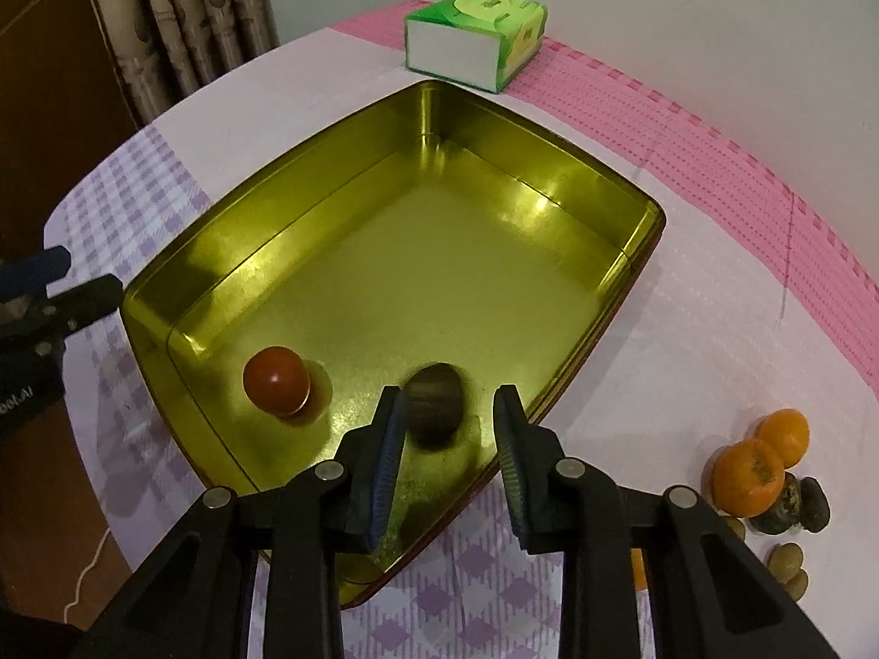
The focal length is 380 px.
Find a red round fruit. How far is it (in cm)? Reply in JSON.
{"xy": [278, 380], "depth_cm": 14.7}
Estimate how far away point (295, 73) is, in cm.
31.9
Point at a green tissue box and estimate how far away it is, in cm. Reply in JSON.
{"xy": [474, 42], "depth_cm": 26.6}
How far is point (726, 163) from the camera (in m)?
0.28
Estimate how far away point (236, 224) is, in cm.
18.0
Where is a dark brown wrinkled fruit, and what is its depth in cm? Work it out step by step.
Position in the image: (432, 413)
Opposite edges: (431, 364), (440, 450)
Apparent size = sqrt((440 - 431)^2 + (450 - 364)^2) = 86 px
Physical size ≈ 4.1 cm
Depth = focal length * physical size / apparent size = 380 * 4.1 / 86 = 18.1 cm
